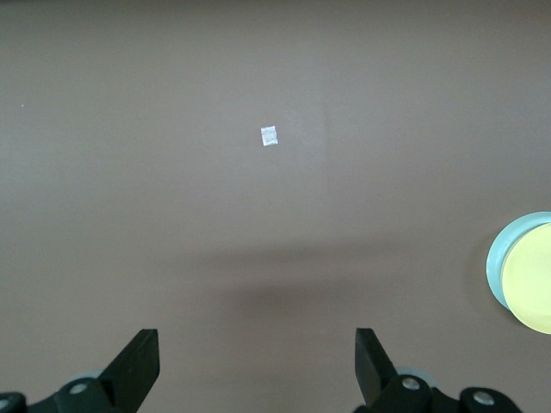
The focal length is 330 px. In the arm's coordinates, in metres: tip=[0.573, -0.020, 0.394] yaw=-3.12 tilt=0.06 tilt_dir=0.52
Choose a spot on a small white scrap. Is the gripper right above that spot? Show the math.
Small white scrap: at (269, 132)
Spot straight below the gripper: (283, 220)
Offset right in the picture ≈ -0.021 m
Offset up in the picture ≈ 0.144 m
Picture right, in the arm's axes = (cos(yaw), sin(yaw)) = (cos(-3.12), sin(-3.12)) = (-1.000, -0.022)
Picture up, in the arm's axes = (-sin(yaw), cos(yaw)) = (0.022, -1.000)
Move = offset right × picture right + offset up × picture up = -0.021 × (-1.000, -0.022) + 0.144 × (0.022, -1.000) = (0.024, -0.144) m
Target = tip + move = (0.573, -0.020) + (0.024, -0.144) = (0.597, -0.164) m
Distance to move = √(0.024² + (-0.144)²) = 0.146 m
Lined up (within 0.02 m)? 0.146 ≥ 0.02, so no
